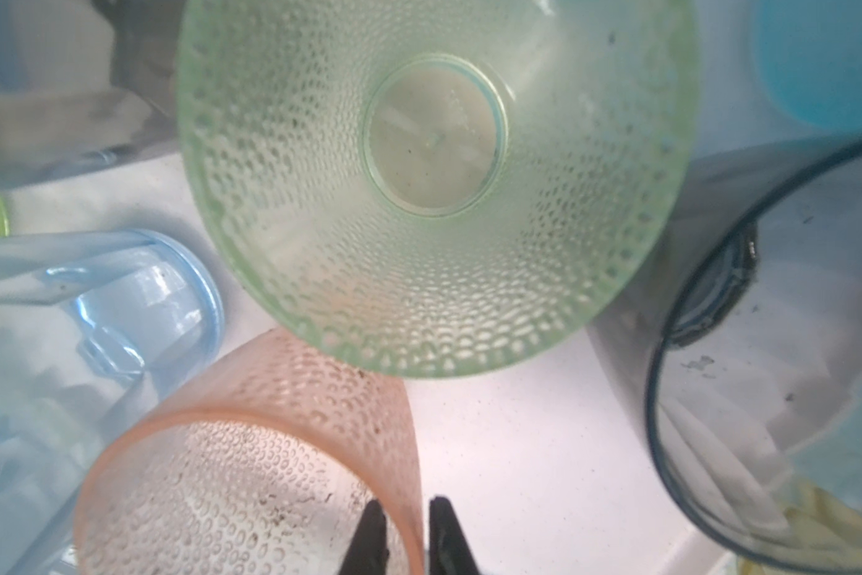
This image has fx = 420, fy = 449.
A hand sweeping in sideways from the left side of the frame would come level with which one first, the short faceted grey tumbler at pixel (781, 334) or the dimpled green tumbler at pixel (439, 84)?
the dimpled green tumbler
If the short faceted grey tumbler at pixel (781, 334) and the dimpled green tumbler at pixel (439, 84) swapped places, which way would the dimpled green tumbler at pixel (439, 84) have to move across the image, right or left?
right
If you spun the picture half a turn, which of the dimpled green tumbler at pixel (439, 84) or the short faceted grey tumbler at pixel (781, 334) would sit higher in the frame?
the short faceted grey tumbler
